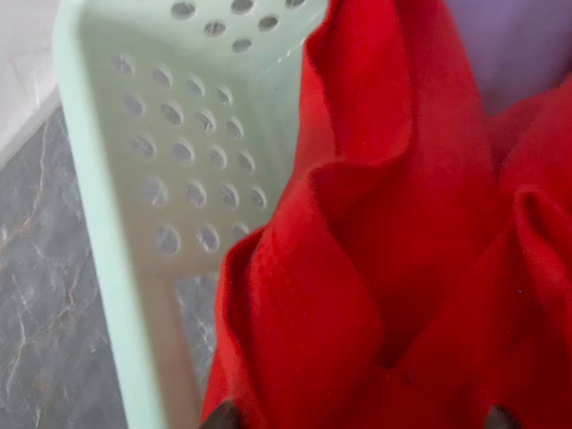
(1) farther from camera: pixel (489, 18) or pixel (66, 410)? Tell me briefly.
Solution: Farther: pixel (66, 410)
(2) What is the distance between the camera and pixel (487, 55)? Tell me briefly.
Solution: 122 millimetres or so.
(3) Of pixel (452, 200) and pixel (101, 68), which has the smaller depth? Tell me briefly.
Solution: Pixel (452, 200), I think.
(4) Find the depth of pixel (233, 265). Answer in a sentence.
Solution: I'd estimate 107 millimetres.
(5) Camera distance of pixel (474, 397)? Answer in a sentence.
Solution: That's 97 millimetres.
